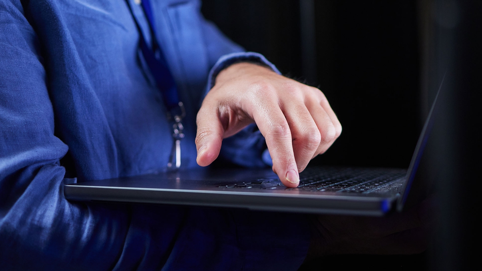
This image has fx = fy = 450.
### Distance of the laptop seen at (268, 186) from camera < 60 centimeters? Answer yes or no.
yes

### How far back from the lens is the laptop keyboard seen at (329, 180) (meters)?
0.36 meters

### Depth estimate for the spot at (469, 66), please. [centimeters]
21 centimeters

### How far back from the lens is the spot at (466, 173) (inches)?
8 inches

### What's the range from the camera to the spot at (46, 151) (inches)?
13 inches

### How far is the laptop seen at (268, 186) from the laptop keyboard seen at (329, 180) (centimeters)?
7 centimeters

